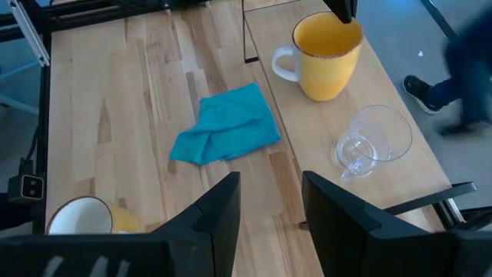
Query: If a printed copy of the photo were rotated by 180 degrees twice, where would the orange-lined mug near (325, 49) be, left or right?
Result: right
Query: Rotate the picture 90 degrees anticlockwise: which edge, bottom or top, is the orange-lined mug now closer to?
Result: top
